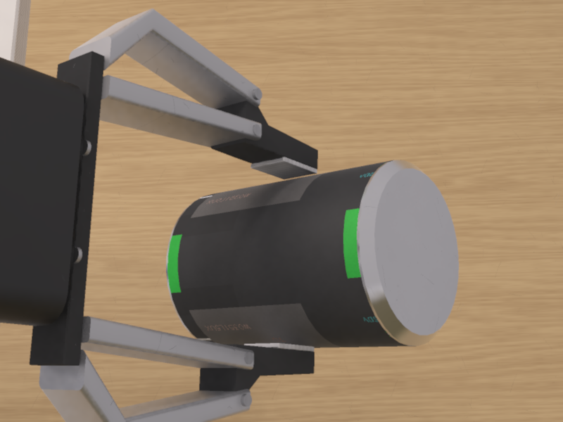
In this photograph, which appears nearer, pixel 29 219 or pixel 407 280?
pixel 29 219

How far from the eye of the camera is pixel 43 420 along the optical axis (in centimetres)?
130.3

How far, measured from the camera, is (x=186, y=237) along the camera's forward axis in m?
0.348

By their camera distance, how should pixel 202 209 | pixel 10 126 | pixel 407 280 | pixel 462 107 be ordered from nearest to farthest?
pixel 10 126 < pixel 407 280 < pixel 202 209 < pixel 462 107

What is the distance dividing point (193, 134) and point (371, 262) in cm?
8.3

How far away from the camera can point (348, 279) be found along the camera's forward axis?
0.960 ft

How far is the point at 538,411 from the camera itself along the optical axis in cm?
131.0

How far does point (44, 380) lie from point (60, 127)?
79 mm

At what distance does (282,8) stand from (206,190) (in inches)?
16.37

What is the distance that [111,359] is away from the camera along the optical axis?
4.393 feet

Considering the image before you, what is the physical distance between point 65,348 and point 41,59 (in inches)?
55.52

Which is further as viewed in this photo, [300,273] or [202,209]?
[202,209]

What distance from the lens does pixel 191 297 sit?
0.344 metres

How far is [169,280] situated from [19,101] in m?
0.138

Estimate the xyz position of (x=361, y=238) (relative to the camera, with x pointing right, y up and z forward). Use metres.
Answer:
(0.029, -0.010, 0.289)

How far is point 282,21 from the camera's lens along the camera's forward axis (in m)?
1.578

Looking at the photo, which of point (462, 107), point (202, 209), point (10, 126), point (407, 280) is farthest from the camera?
point (462, 107)

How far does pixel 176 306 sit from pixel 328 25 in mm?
1297

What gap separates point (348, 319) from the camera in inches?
11.86

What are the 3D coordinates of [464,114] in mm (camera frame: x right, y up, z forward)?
(346, 183, 1505)

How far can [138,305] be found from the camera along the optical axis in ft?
4.502

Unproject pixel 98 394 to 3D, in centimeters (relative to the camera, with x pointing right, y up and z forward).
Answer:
(-5.5, -5.5, 24.0)
